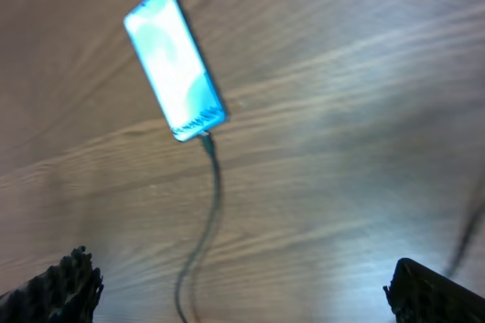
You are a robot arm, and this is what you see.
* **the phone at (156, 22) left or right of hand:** left
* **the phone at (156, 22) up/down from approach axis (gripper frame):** 7.8 cm up
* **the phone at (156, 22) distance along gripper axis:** 28.6 cm
